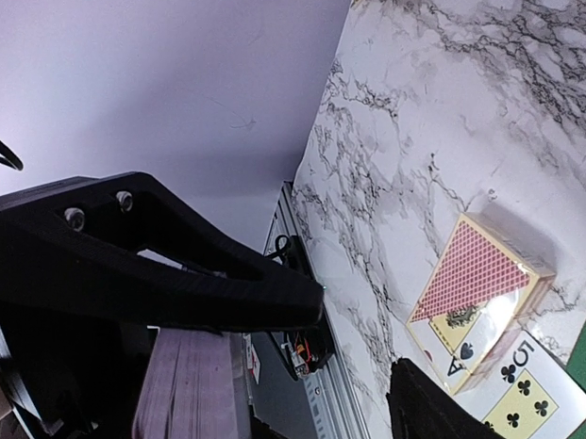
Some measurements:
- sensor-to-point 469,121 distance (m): 0.188
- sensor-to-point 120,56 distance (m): 0.369
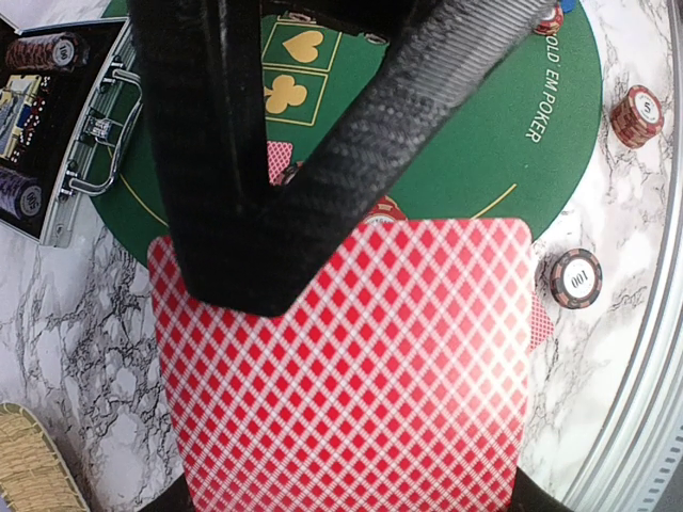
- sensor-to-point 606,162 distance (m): 0.222
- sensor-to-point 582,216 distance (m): 0.222
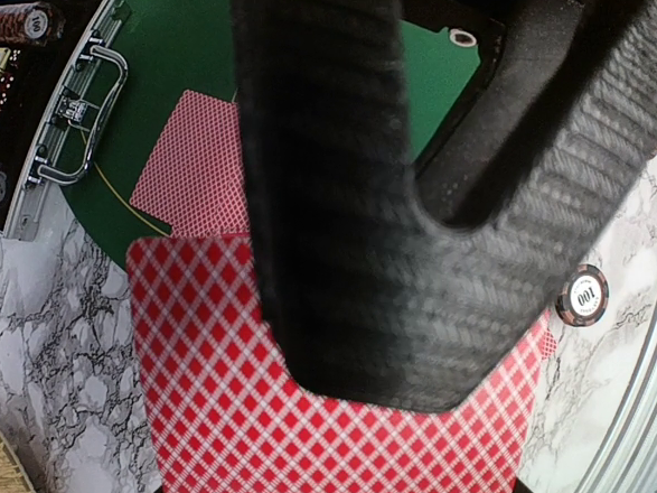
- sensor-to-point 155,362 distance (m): 0.052
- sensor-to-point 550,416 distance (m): 0.210
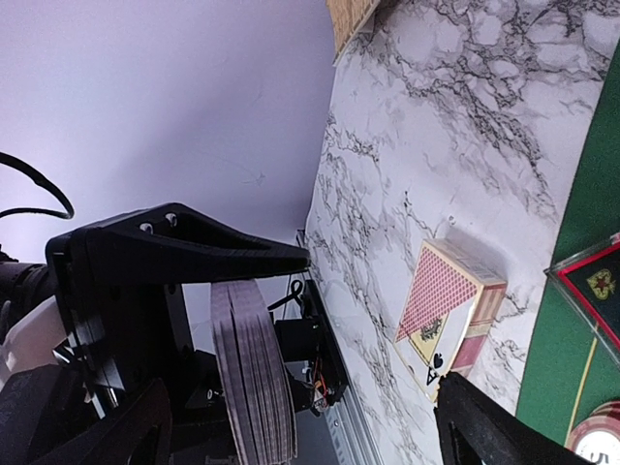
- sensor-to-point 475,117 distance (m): 0.185
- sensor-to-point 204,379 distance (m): 0.158
